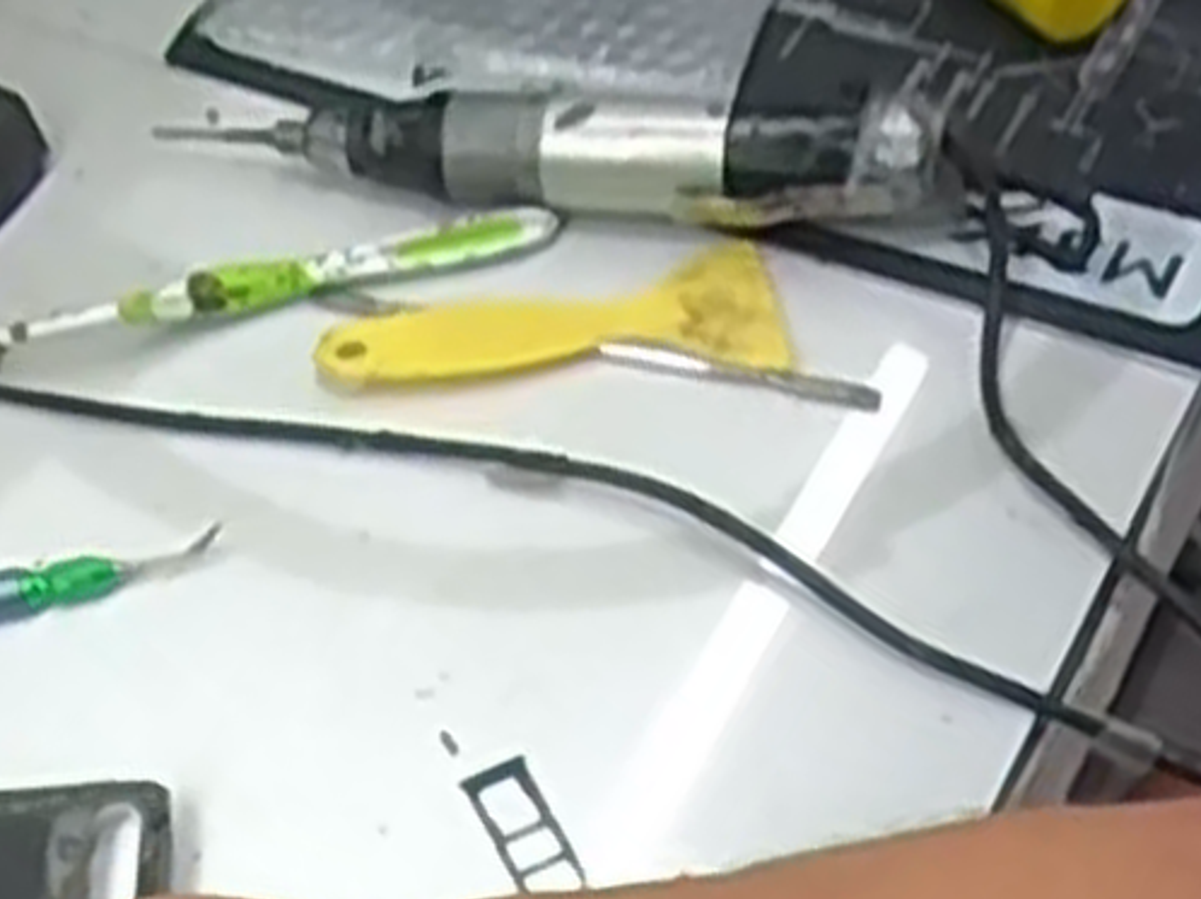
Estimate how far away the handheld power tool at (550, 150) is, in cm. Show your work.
Edge pixels: (150, 134), (940, 134)
True size parallel to the image plane ≈ 22.4 cm
Size in pixels = 940 − 150 = 790 px
Focal length ≈ 1930 px
Depth = focal length × true size / size in pixels = 1930 × 22.4 / 790 = 54.7 cm
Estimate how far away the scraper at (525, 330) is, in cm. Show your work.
Edge pixels: (318, 340), (787, 321)
True size parallel to the image plane ≈ 12.7 cm
Size in pixels = √((787 − 318)² + (340 − 321)²) = 469 px
Depth = focal length × true size / size in pixels = 1930 × 12.7 / 469 = 52.3 cm
